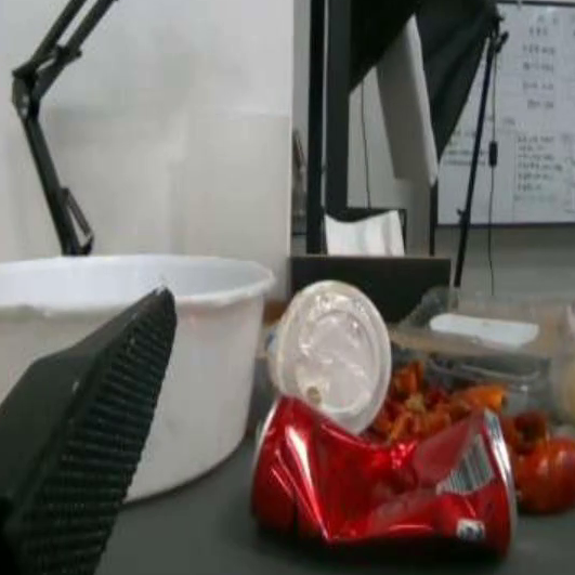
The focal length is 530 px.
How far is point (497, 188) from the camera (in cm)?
272.7
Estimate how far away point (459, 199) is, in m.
2.71
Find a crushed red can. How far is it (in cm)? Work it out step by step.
Position in the image: (332, 487)
Endpoints: (253, 467), (513, 486)
Apparent size = sqrt((513 - 253)^2 + (486 - 467)^2) = 261 px
Physical size ≈ 12.6 cm
Depth = focal length * physical size / apparent size = 530 * 12.6 / 261 = 25.6 cm
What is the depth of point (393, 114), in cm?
142.2
